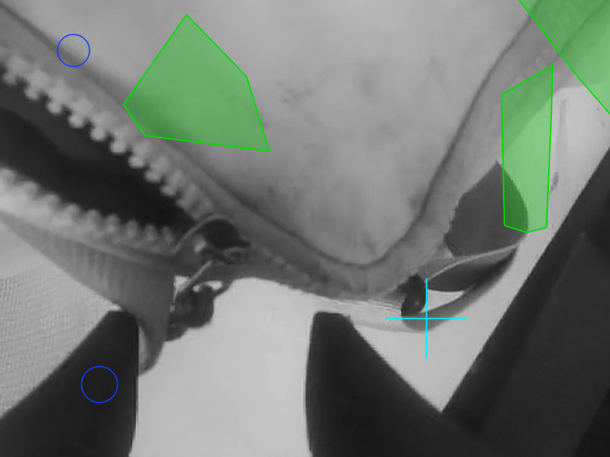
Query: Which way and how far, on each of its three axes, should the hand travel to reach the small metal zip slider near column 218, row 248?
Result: The move is 0.2 centimeters to the left, 2.2 centimeters up and 0.1 centimeters back.
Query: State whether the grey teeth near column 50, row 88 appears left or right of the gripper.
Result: Left, no doubt.
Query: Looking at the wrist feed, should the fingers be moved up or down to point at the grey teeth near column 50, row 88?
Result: Up, toward the grey teeth near column 50, row 88.
